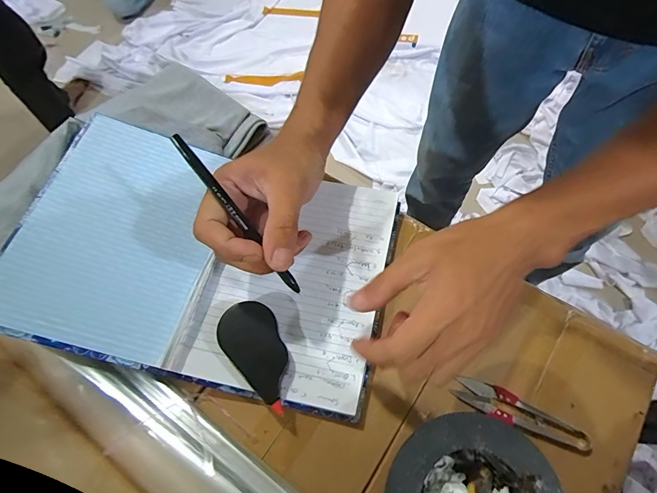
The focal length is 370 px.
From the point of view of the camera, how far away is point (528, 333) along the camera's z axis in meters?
0.309

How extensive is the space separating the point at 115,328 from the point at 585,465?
1.238 feet

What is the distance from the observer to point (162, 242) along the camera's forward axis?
340 mm

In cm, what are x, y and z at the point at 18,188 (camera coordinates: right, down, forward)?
(-29.8, -5.6, 37.3)

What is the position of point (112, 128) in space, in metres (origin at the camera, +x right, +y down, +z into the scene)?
(-0.204, -0.112, 0.363)

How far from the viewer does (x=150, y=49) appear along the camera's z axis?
5.189 feet

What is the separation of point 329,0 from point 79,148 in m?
0.270

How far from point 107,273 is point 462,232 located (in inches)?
11.52

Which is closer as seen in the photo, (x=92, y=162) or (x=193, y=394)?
(x=193, y=394)

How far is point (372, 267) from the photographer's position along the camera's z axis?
32.8 centimetres

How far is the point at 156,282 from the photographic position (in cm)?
32.8

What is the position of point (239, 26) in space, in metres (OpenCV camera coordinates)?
(-0.390, -0.974, 1.662)

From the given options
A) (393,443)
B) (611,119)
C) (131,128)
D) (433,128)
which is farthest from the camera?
(433,128)

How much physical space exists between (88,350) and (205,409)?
101mm

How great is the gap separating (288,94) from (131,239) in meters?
1.254

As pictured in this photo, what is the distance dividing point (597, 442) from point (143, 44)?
75.25 inches

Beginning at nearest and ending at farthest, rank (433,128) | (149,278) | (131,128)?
(149,278) < (131,128) < (433,128)

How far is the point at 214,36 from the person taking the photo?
5.290 feet

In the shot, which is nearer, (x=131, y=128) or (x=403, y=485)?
(x=403, y=485)

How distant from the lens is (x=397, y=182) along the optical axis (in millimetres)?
1266

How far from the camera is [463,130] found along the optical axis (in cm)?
62.0

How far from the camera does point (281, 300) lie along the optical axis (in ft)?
1.060

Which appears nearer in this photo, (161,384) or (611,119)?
(161,384)
